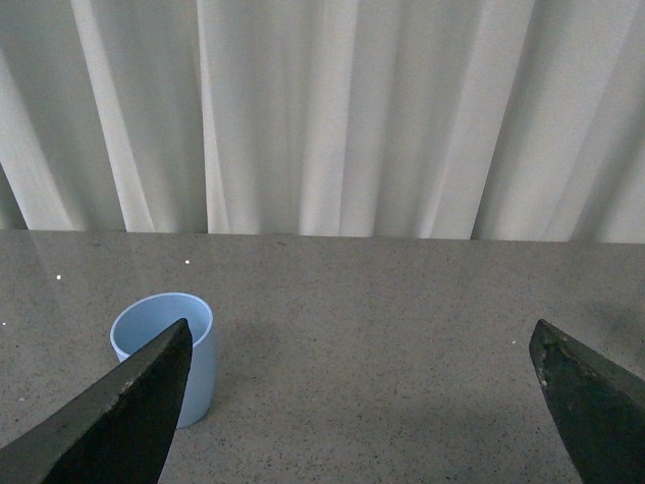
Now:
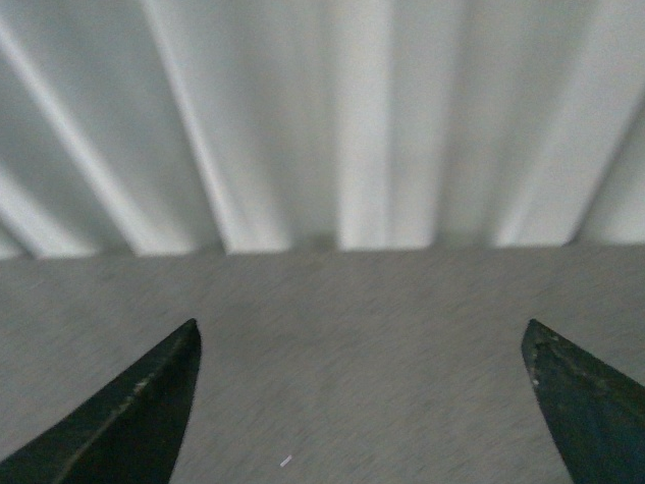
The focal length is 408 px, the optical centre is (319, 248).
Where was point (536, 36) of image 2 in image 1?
[437, 64]
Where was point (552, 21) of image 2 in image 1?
[445, 56]
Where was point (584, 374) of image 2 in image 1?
on the gripper
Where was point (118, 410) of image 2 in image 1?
on the gripper
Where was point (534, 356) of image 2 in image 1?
on the gripper
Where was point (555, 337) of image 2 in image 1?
on the gripper
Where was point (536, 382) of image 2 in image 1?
on the gripper
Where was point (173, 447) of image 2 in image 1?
on the gripper
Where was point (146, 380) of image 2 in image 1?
on the gripper
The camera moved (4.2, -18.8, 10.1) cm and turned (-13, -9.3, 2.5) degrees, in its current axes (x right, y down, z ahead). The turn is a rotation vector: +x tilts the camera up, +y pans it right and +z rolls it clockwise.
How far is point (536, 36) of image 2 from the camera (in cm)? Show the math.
Match in image 1: (437, 64)
Lens distortion: small
Without the rotation = (437, 64) rotated by (13, 9.3, -2.5) degrees = (526, -90)
Shift in y = -90 - 36 = -126 px
Pixels from centre = -90 - 248 = -338 px
Depth = (focal length * move down - pixels from centre * move ahead) / shift = (408 * (-18.8) - (-338) * 10.1) / (-126) = (-7670.4 - (-3413.8)) / (-126) = -4256.6 / (-126) = 33.8 cm
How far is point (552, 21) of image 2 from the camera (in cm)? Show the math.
Match in image 1: (445, 56)
Lens distortion: small
Without the rotation = (445, 56) rotated by (13, 9.3, -2.5) degrees = (537, -103)
Shift in y = -103 - 21 = -124 px
Pixels from centre = -103 - 248 = -351 px
Depth = (focal length * move down - pixels from centre * move ahead) / shift = (408 * (-18.8) - (-351) * 10.1) / (-124) = (-7670.4 - (-3545.1)) / (-124) = -4125.3 / (-124) = 33.3 cm
